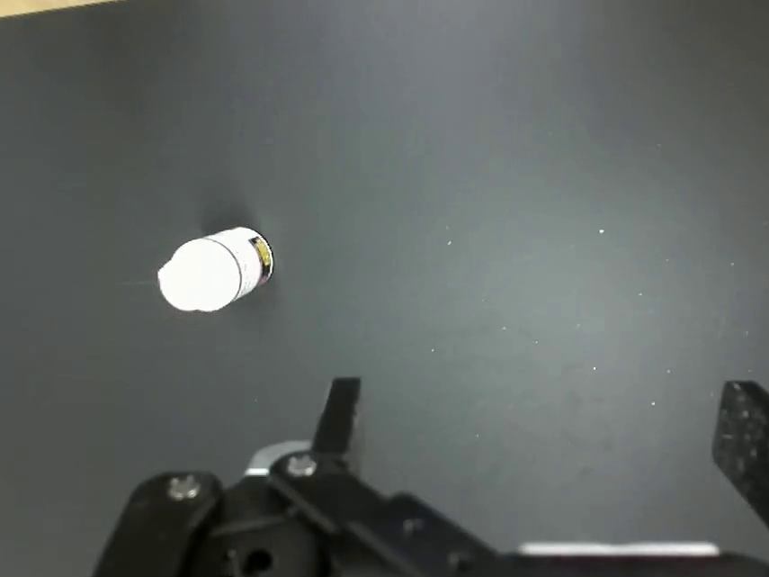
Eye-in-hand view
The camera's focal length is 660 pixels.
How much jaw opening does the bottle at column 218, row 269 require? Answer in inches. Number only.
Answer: 2.2
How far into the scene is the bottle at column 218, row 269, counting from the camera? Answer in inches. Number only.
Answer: 20.1
